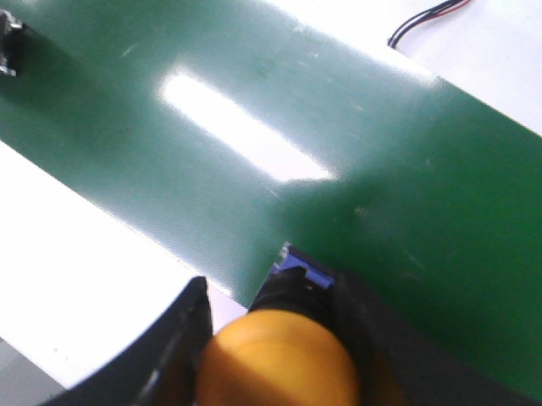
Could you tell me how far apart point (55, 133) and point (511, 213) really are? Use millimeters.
Around 238 mm.
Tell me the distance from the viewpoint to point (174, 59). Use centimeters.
About 22.1 cm from the camera.
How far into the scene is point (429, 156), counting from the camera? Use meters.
0.203 m.
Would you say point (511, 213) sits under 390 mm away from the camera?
Yes.
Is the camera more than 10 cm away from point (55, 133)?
Yes.
